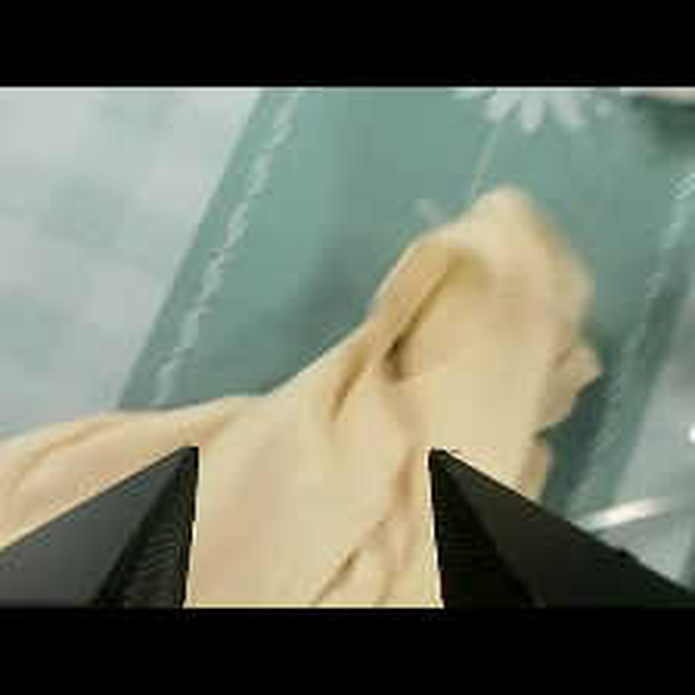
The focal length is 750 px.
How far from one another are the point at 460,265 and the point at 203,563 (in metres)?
0.207

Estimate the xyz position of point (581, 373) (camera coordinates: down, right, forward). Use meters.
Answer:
(0.008, 0.142, 0.412)

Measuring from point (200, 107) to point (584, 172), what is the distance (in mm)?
222

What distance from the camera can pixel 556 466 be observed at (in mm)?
408

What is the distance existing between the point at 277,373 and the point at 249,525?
0.270ft

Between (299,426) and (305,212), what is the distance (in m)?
0.119

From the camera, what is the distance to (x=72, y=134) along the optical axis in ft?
1.358

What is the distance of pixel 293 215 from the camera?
16.34 inches

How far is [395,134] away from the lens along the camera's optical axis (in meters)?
0.424

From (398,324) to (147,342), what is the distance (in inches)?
5.36

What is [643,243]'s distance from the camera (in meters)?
0.424

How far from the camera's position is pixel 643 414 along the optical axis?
0.415 metres

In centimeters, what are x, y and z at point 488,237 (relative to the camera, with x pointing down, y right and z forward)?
(-6.6, 8.8, 39.9)

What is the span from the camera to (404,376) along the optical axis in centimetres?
40.6

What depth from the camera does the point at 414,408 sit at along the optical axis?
397 millimetres

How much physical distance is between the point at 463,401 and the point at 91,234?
222mm

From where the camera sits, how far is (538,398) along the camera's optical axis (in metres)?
0.398

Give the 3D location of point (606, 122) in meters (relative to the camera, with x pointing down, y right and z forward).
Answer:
(-0.137, 0.163, 0.431)
